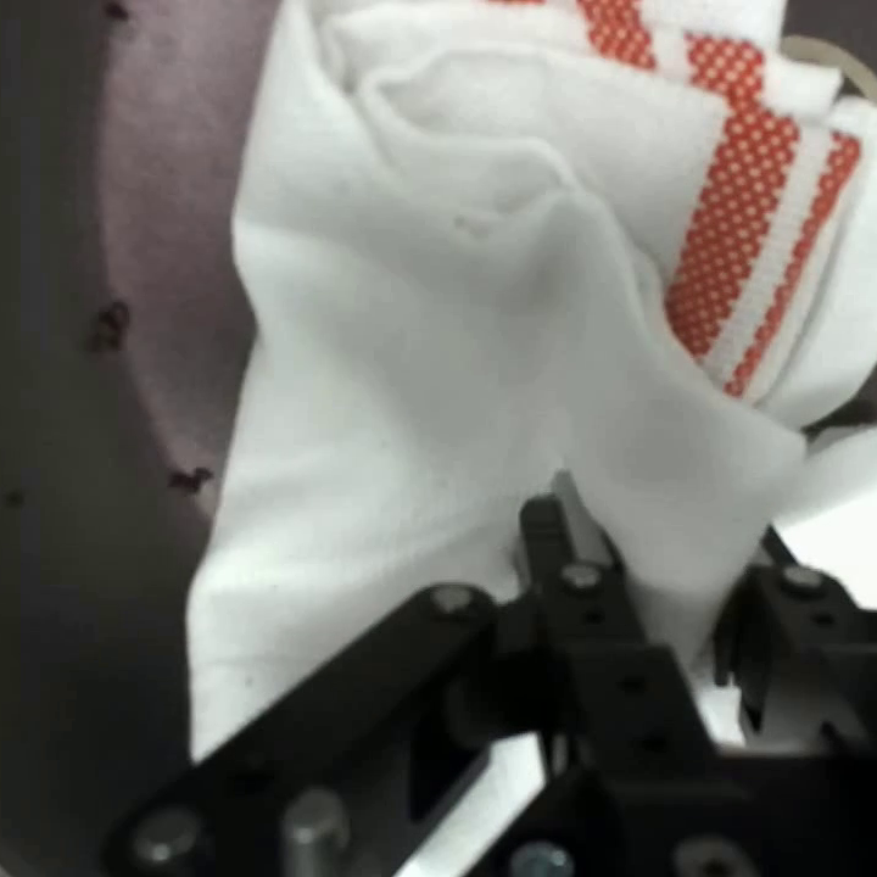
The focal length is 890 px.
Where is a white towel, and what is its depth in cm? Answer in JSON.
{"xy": [585, 235], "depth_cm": 13.9}
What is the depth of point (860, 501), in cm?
16.6
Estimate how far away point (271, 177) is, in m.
0.141
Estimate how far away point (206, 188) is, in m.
0.160
